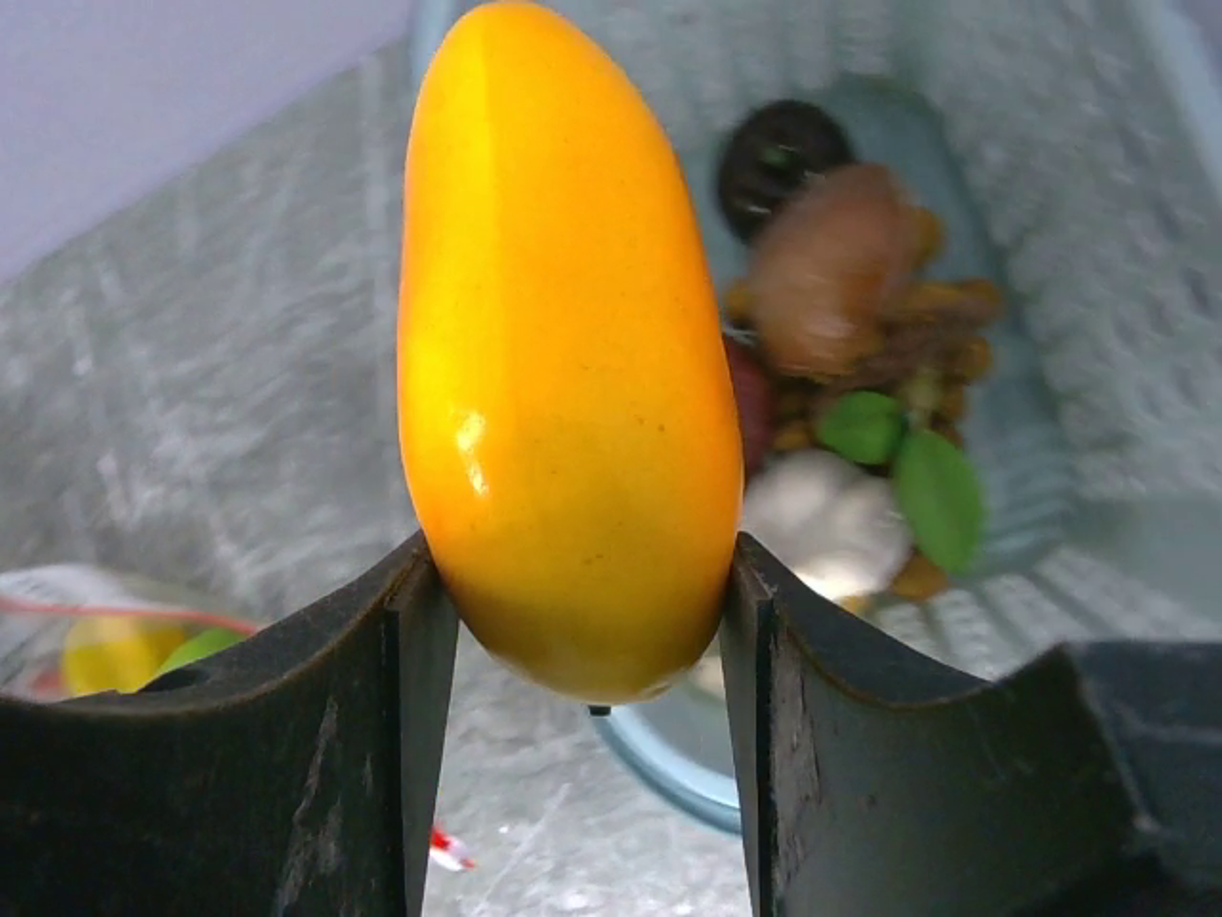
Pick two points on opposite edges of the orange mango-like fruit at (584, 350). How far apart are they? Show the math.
Physical span ~ 5.3 cm
Edge pixels: (397, 365), (721, 340)
Apparent span = sqrt((721 - 397)**2 + (365 - 340)**2) = 325 px
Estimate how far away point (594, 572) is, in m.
0.11
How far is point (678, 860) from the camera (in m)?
0.37
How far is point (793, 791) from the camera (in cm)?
9.0
